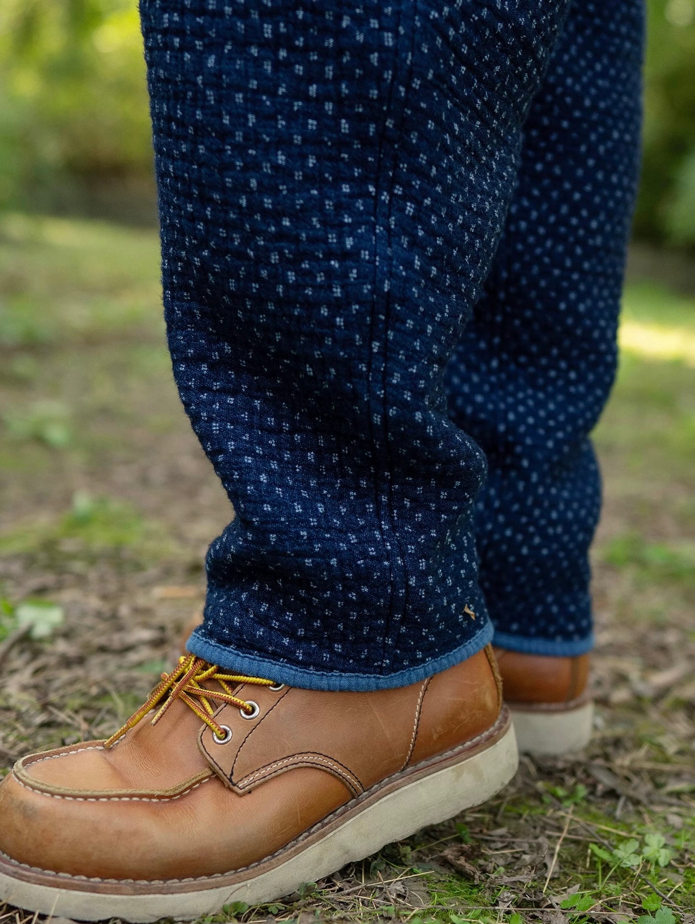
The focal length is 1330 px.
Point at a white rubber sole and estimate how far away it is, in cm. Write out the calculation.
Location: (553, 729)
Endpoints: (517, 732), (592, 726)
Apparent size = √((592 - 517)² + (732 - 726)²) = 75 px
Actual size ≈ 5.1 cm
Distance = focal length · actual size / apparent size = 1330 · 5.1 / 75 = 90.4 cm
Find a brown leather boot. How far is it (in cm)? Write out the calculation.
Location: (547, 701)
Endpoints: (520, 651), (573, 750)
Apparent size = √((573 - 520)² + (750 - 651)²) = 112 px
Actual size ≈ 7.5 cm
Distance = focal length · actual size / apparent size = 1330 · 7.5 / 112 = 89.1 cm
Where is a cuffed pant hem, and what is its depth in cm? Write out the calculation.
Location: (328, 677)
Endpoints: (187, 647), (481, 650)
Apparent size = √((481 - 187)² + (650 - 647)²) = 294 px
Actual size ≈ 16.2 cm
Distance = focal length · actual size / apparent size = 1330 · 16.2 / 294 = 73.3 cm
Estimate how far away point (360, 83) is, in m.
0.65
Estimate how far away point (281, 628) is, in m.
0.72
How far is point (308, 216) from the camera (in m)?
0.67
